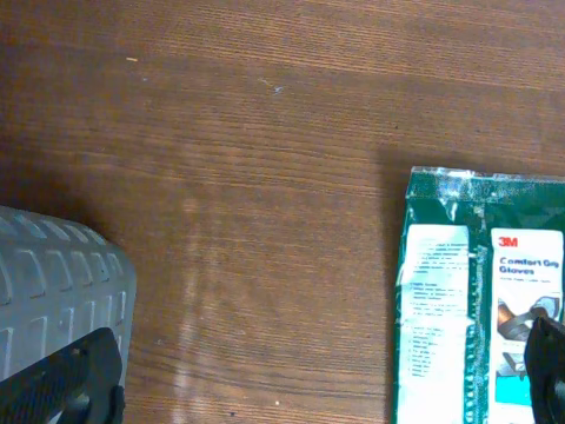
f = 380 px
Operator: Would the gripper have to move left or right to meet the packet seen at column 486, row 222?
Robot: right
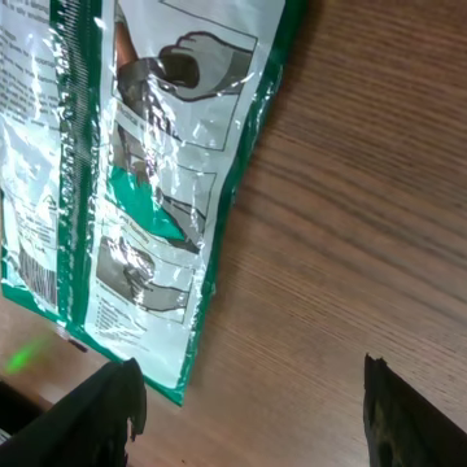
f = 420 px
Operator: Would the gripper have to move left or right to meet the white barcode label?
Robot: left
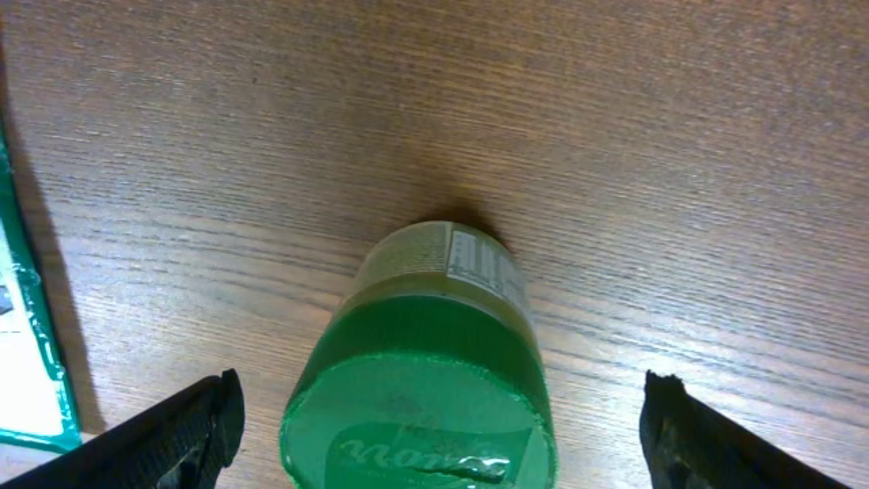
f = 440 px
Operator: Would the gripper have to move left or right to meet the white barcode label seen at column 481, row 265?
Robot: right
